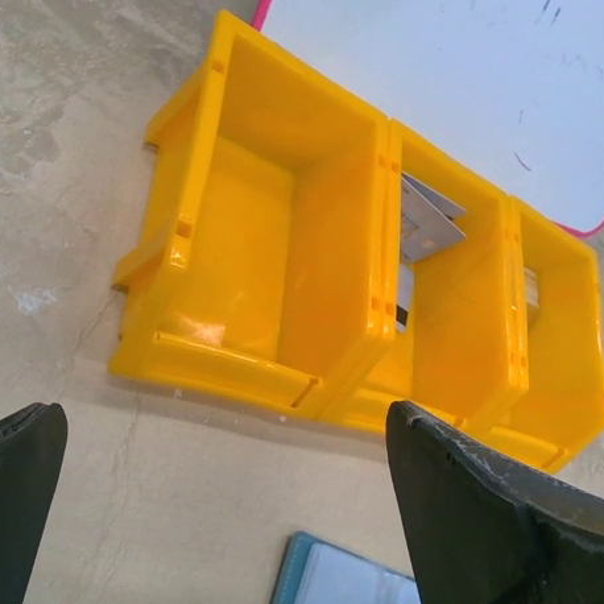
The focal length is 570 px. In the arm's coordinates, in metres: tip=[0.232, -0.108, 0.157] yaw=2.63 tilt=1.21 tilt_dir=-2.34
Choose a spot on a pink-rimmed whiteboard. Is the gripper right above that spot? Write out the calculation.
Pink-rimmed whiteboard: pixel (545, 86)
Where the gripper would land: (60, 453)
Error right in the image ≈ 0.305 m
Error up in the image ≈ 0.279 m
Image right, in the arm's axes = (cos(yaw), sin(yaw)) = (cos(2.63), sin(2.63)) = (-0.872, 0.490)
Image up, in the arm's axes = (-sin(yaw), cos(yaw)) = (-0.490, -0.872)
Move = error right · image right + error up · image up = 0.305 · (-0.872, 0.490) + 0.279 · (-0.490, -0.872) = (-0.403, -0.094) m
Target = tip + move = (0.232, -0.108) + (-0.403, -0.094) = (-0.171, -0.202) m
Distance to move = √((-0.403)² + (-0.094)²) = 0.414 m
Lined up (within 0.02 m)? 0.414 ≥ 0.02, so no
